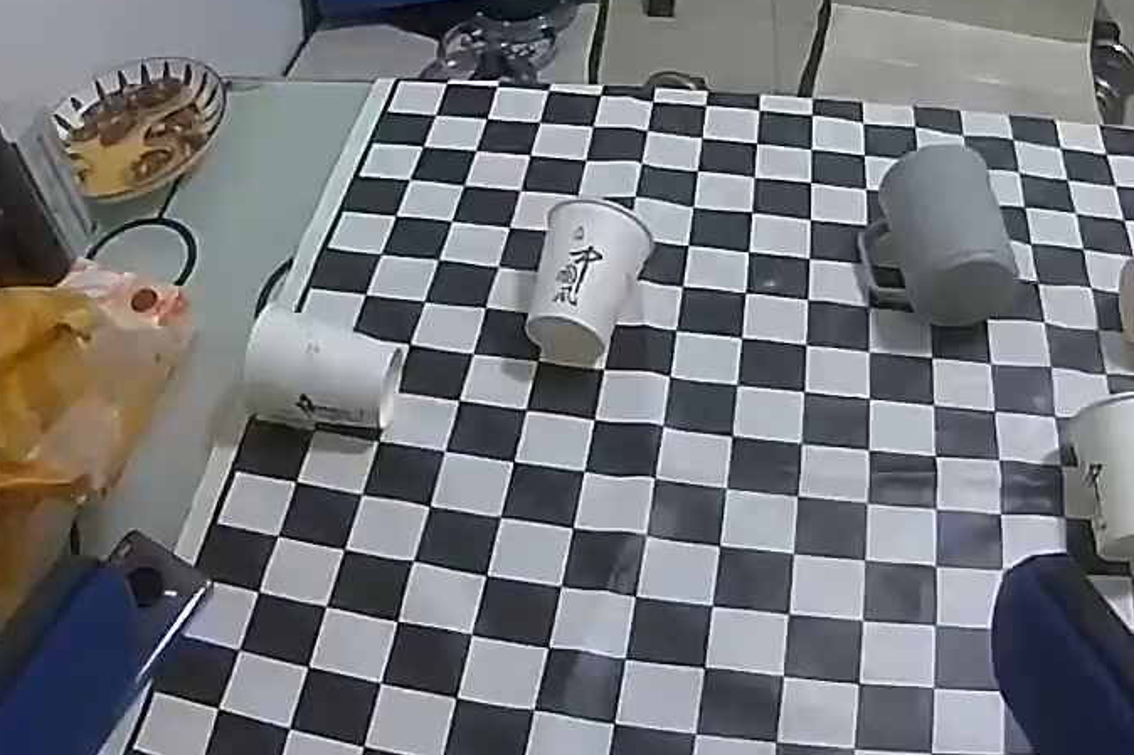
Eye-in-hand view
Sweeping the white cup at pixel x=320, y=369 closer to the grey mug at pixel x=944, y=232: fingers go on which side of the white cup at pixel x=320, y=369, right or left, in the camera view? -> left
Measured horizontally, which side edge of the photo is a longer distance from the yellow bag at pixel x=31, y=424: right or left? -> right
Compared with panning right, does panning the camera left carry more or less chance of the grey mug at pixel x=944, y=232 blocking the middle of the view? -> less
